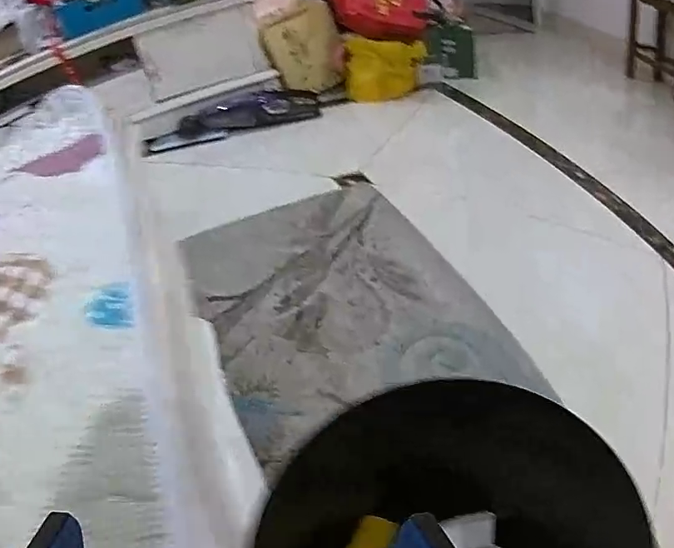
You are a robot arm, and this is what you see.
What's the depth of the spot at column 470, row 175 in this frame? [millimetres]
1332 millimetres

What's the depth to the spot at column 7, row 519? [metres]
0.144 metres

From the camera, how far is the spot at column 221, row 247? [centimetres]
115.8 centimetres

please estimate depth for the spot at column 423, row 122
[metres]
1.611 metres

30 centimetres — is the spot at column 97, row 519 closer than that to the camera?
yes

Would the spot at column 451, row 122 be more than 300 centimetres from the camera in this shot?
no

